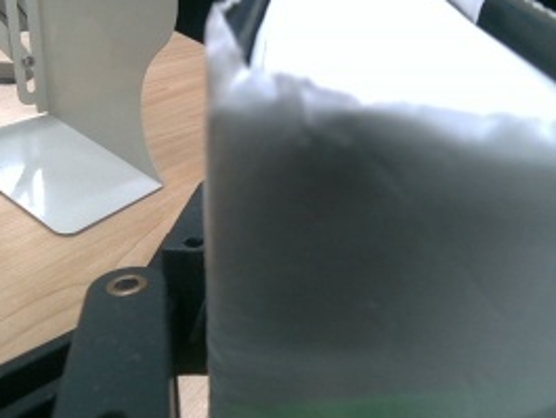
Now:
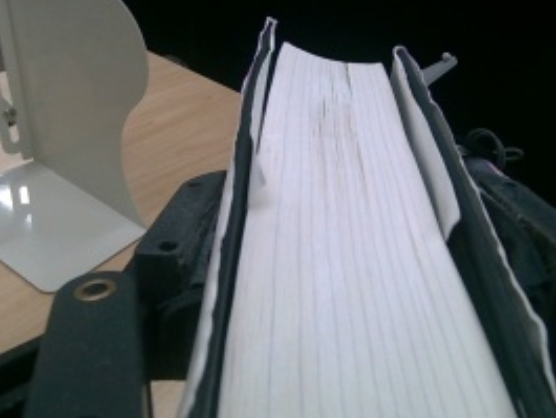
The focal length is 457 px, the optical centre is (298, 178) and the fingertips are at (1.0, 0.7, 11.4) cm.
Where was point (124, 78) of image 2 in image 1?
[151, 21]
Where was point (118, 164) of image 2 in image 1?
[136, 118]
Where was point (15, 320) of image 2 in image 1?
[30, 257]
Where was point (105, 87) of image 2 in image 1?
[130, 31]
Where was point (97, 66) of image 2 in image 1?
[123, 9]
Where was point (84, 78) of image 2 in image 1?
[108, 23]
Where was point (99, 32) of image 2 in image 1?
out of view
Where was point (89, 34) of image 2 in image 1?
out of view
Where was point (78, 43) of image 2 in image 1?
out of view
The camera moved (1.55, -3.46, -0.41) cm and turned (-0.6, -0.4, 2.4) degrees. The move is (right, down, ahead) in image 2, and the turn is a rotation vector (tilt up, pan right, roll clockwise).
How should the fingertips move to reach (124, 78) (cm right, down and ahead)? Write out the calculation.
Same point in image 1: (151, 21)
Lens distortion: small
Corrected for the turn = (151, 21) rotated by (0.6, 0.4, -2.4) degrees = (147, 22)
Shift in y = 22 - 78 = -56 px
Pixels from centre = 22 - 178 = -156 px
Depth = (focal length · move down - pixels from centre · move ahead) / shift = (457 · (-3.46) - (-156) · (-0.41)) / (-56) = (-1581.22 - 63.96) / (-56) = -1645.18 / (-56) = 29.4 cm
Right of the camera = (x - centre x) · depth / focal length = (124 - 298) · 29.4 / 457 = -11.2 cm
Down from the camera = (y - centre y) · depth / focal length = (78 - 178) · 29.4 / 457 = -6.4 cm
From the fingertips = (right, down, depth) - fingertips = (-11.2, -6.4, 29.4) - (1.0, 0.7, 11.4) = (-12.2, -7.1, 18.0) cm
Would the fingertips close on that exact spot? no
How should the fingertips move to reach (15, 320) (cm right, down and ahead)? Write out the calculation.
Same point in image 1: (30, 257)
Lens distortion: small
Corrected for the turn = (30, 257) rotated by (0.6, 0.4, -2.4) degrees = (38, 263)
Shift in y = 263 - 320 = -57 px
Pixels from centre = 263 - 178 = 85 px
Depth = (focal length · move down - pixels from centre · move ahead) / shift = (457 · (-3.46) - 85 · (-0.41)) / (-57) = (-1581.22 - (-34.85)) / (-57) = -1546.37 / (-57) = 27.1 cm
Right of the camera ≈ -16.9 cm
Down from the camera ≈ 8.5 cm
From the fingertips = (right, down, depth) - fingertips = (-16.9, 8.5, 27.1) - (1.0, 0.7, 11.4) = (-17.9, 7.8, 15.7) cm
Would the fingertips close on that exact spot? no
